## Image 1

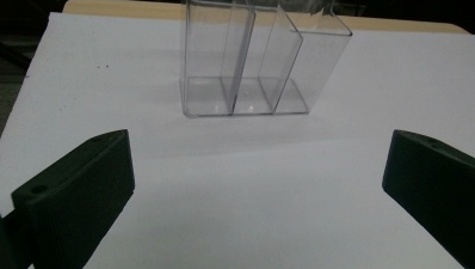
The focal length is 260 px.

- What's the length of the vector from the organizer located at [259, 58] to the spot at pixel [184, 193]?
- roughly 4.5 inches
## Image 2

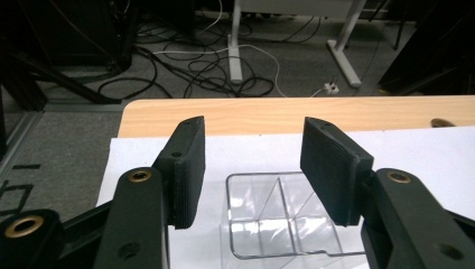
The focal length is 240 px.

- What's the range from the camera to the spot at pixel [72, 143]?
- roughly 40.5 inches
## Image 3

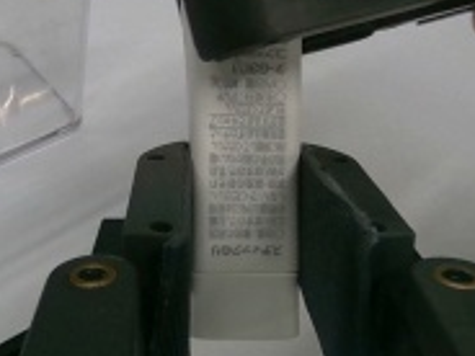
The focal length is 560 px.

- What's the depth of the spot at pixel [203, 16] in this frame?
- roughly 3.5 inches
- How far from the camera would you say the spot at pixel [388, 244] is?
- roughly 3.1 inches
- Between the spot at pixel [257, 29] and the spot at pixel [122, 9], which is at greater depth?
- the spot at pixel [122, 9]
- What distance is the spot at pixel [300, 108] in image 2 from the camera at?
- roughly 16.6 inches
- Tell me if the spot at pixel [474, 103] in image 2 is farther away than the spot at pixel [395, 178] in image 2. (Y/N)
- Y
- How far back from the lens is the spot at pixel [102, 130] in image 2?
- roughly 42.7 inches
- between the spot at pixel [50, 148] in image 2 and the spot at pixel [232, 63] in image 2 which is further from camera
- the spot at pixel [232, 63] in image 2
